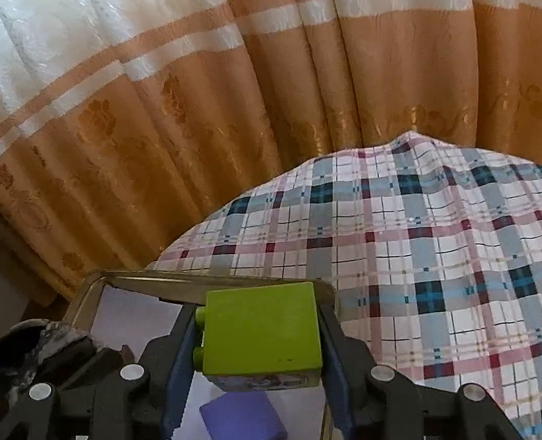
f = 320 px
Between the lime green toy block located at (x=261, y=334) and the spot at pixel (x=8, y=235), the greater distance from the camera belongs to the spot at pixel (x=8, y=235).
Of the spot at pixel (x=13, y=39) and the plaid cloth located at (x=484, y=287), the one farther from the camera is the spot at pixel (x=13, y=39).
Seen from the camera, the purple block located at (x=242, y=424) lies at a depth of 15 centimeters.
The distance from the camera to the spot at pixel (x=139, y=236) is 68 centimeters.
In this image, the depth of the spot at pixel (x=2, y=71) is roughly 41 centimeters.
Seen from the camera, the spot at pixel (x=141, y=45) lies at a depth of 38 centimeters.
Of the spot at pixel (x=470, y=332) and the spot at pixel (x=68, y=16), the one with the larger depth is the spot at pixel (x=68, y=16).
